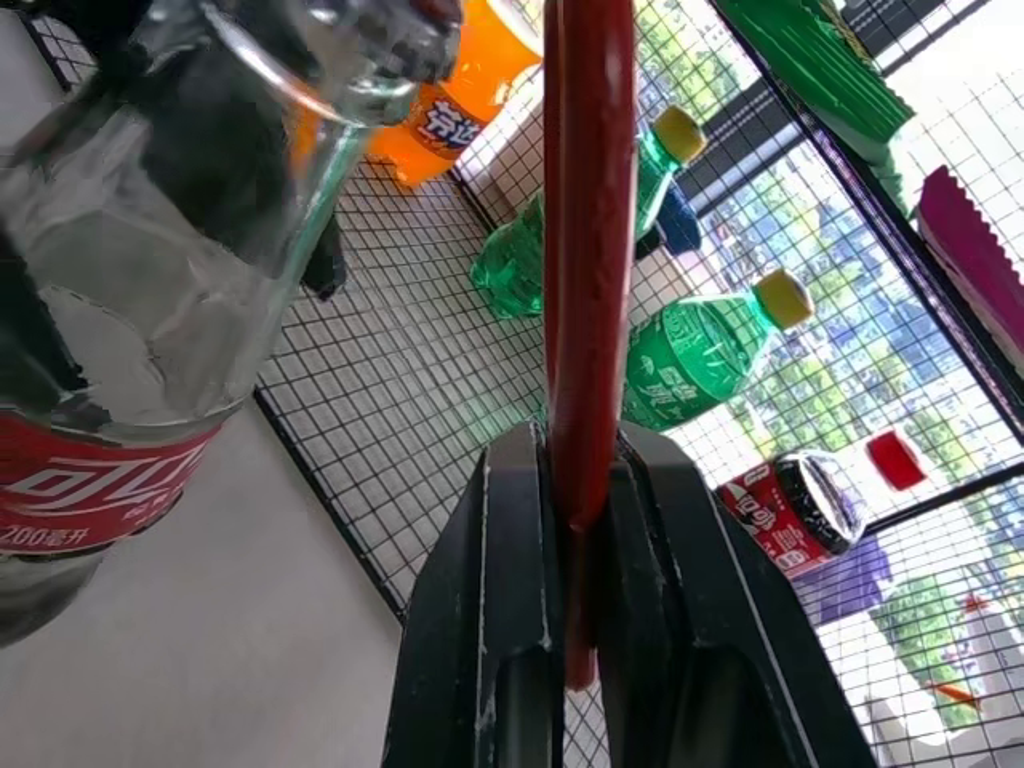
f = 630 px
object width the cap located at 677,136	3.1 cm
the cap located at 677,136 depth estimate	35.7 cm
